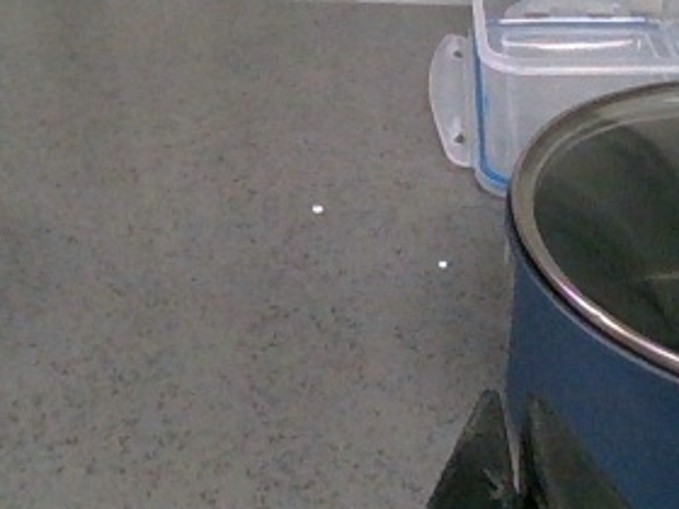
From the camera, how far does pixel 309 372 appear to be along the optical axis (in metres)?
0.368

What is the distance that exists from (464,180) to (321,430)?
17.9 cm

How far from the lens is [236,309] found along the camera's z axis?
0.401m

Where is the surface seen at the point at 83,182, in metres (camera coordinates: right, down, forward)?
(-0.126, -0.036, 0.486)

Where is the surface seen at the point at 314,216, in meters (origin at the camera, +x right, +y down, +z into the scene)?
(-0.011, -0.018, 0.455)

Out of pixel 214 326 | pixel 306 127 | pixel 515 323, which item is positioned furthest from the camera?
pixel 306 127

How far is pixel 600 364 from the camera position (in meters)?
0.255

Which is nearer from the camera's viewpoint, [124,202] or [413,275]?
[413,275]

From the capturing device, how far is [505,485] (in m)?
0.083

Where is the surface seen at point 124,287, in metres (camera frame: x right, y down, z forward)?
(-0.090, 0.013, 0.414)

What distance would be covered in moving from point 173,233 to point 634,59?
30.2 centimetres

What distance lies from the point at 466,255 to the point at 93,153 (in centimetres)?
20.8

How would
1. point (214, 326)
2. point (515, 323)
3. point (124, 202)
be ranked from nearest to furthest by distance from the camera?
point (515, 323) → point (214, 326) → point (124, 202)

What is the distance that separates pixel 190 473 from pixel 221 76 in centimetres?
31.0

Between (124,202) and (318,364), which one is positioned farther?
(124,202)

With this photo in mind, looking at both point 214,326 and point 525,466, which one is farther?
point 214,326

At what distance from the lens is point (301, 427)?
0.345m

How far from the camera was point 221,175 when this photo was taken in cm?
48.6

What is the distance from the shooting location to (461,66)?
0.545 metres

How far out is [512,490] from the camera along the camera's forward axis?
0.273ft

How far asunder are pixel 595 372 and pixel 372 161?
25.5 centimetres

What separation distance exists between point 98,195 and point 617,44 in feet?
1.073

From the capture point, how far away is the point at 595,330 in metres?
0.250
